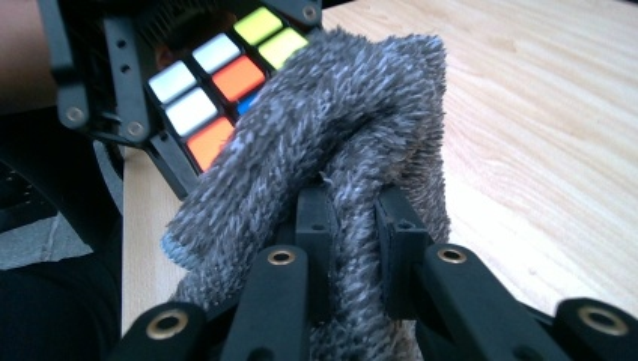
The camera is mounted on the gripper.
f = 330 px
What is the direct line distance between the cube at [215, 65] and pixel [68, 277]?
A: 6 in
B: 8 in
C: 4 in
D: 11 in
D
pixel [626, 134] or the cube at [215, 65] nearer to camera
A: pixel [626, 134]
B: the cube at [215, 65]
B
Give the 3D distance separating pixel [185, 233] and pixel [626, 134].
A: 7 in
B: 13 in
B
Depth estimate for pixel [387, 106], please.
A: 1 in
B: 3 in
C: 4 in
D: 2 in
C
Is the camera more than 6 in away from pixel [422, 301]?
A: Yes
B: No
B
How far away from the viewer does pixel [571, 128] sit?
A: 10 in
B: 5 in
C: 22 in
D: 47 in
A
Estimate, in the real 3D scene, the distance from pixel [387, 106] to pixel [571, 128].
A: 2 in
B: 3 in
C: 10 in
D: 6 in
C
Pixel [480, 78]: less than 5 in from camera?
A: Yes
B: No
B
